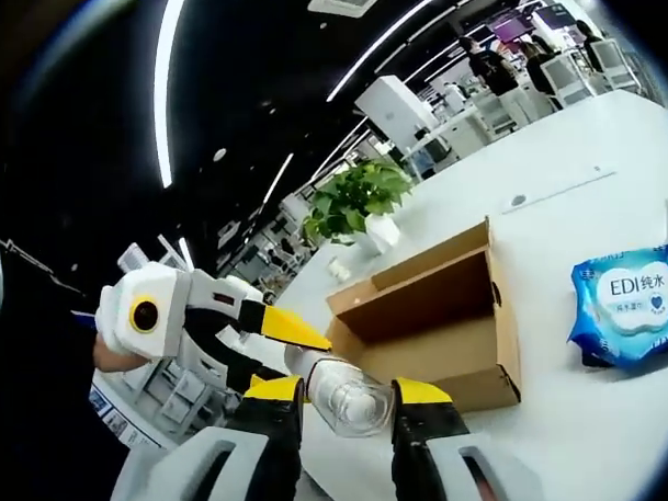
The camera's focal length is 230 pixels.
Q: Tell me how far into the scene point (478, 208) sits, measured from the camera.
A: Approx. 481 mm
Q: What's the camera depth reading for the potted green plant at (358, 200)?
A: Approx. 667 mm
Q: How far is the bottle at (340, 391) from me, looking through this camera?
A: Approx. 91 mm
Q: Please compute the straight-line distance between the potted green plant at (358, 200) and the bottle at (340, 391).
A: Approx. 617 mm
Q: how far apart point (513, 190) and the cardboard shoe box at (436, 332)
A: Approx. 389 mm
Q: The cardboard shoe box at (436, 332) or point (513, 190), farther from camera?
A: Point (513, 190)
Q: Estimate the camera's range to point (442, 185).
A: Approx. 834 mm
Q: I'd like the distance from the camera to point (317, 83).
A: Approx. 3175 mm
